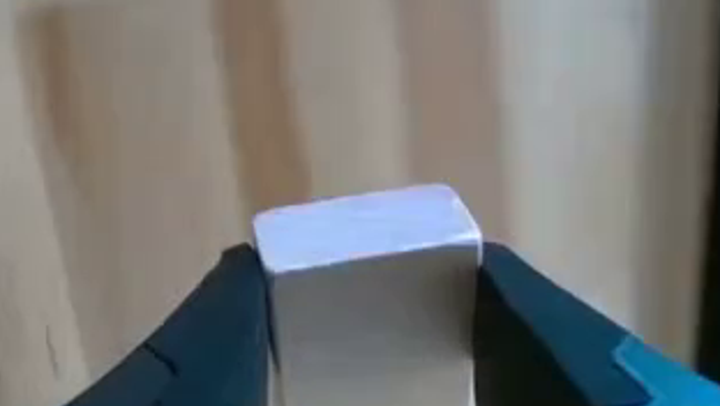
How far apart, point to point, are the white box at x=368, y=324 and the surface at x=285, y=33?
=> Approximately 10.2 cm
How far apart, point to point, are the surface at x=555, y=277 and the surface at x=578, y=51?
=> Approximately 6.7 cm
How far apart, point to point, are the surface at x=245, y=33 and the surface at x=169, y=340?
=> Approximately 11.2 cm
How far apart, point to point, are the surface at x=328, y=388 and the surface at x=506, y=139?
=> Approximately 12.8 cm
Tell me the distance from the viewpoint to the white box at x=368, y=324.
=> Approximately 9.5 cm
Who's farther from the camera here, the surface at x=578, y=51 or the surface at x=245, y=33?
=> The surface at x=578, y=51
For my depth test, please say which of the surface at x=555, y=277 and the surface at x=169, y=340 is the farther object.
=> The surface at x=555, y=277
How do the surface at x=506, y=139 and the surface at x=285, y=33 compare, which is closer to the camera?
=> The surface at x=285, y=33
